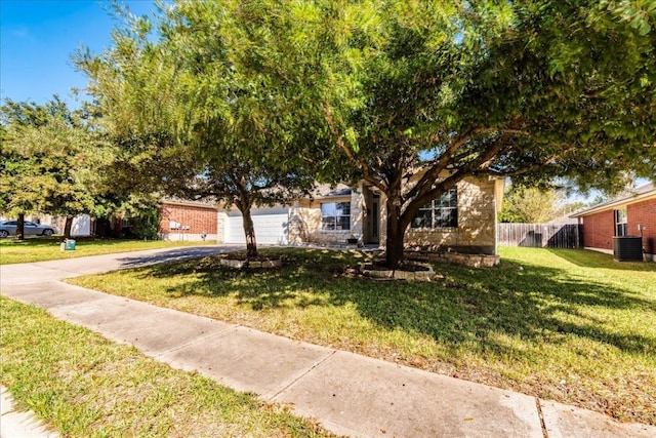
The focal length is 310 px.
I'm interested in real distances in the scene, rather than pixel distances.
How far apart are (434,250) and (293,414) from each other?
11.0 metres

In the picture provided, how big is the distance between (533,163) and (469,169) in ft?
6.64

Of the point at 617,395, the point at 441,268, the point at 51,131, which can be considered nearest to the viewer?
the point at 617,395

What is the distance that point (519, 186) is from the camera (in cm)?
1114

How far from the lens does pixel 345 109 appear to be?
4055 mm

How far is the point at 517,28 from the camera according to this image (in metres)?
3.38

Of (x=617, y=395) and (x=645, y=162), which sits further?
(x=645, y=162)

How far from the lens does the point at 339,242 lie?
17188 millimetres

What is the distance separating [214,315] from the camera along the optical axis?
5305mm

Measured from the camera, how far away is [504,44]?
3537 mm

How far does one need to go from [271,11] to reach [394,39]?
70.2 inches

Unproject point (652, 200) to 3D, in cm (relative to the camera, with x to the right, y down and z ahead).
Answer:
(1357, -77, 1309)

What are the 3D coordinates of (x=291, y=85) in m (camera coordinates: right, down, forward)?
(-0.47, -1.73, 4.05)

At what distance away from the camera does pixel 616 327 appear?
181 inches

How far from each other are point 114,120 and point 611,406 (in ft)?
26.9

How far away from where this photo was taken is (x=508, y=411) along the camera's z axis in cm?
262

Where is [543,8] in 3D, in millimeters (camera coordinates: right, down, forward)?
(2126, -2071, 3086)

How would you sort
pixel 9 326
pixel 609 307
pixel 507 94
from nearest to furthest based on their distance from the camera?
pixel 507 94
pixel 9 326
pixel 609 307

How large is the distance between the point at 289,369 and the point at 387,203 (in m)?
6.27

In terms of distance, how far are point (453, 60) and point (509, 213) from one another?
110 feet

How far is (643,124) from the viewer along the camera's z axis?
12.1ft

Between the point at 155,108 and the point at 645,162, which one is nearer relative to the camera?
the point at 155,108

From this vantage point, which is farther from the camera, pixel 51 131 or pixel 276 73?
pixel 51 131
